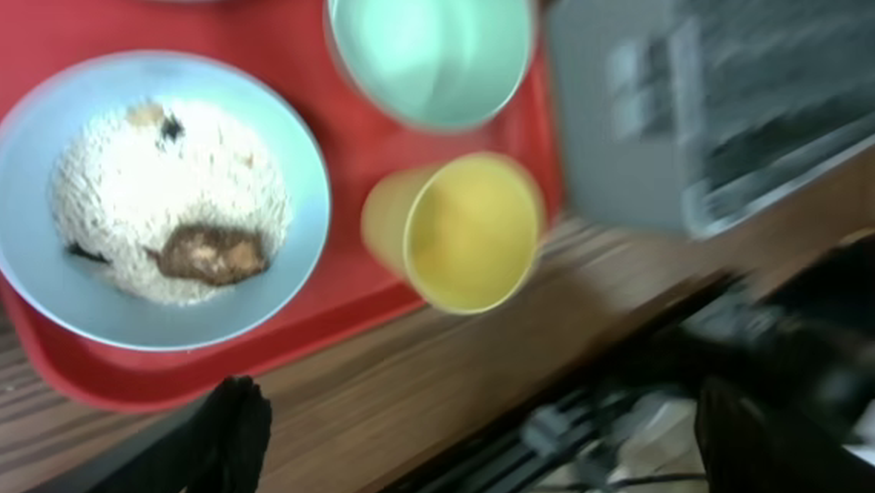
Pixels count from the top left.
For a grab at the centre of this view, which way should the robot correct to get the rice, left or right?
Left
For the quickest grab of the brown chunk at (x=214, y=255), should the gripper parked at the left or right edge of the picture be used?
Left
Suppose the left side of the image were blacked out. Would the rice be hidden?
Yes
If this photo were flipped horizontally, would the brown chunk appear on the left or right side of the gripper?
Right
